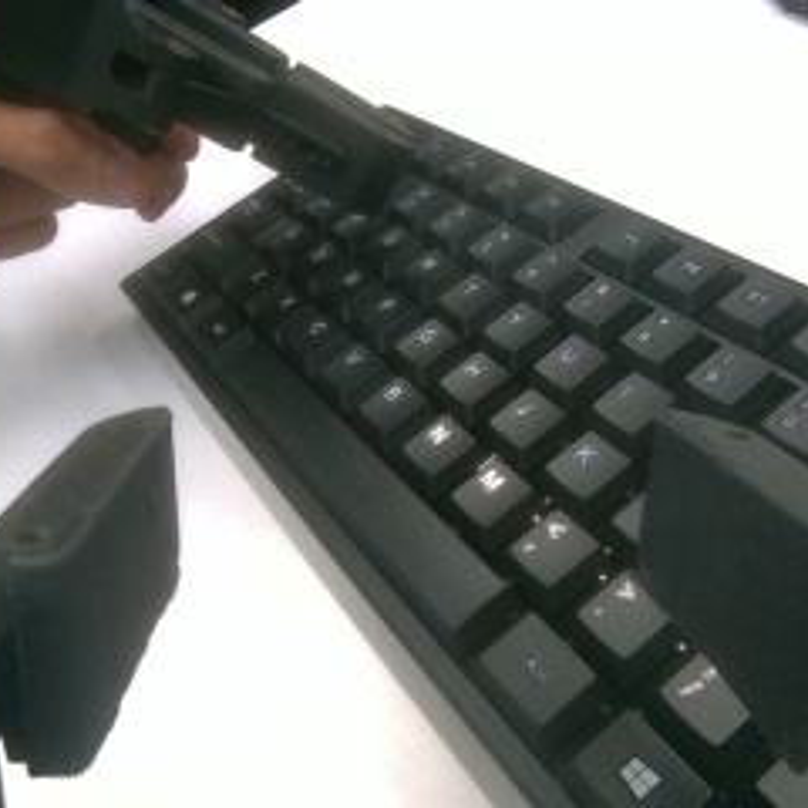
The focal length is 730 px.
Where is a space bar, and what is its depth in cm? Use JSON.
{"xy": [456, 594], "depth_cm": 15.0}
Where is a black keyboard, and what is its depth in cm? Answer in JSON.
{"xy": [439, 348], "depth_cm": 19.3}
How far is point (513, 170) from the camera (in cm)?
23.2
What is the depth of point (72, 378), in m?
0.264
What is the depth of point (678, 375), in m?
0.170
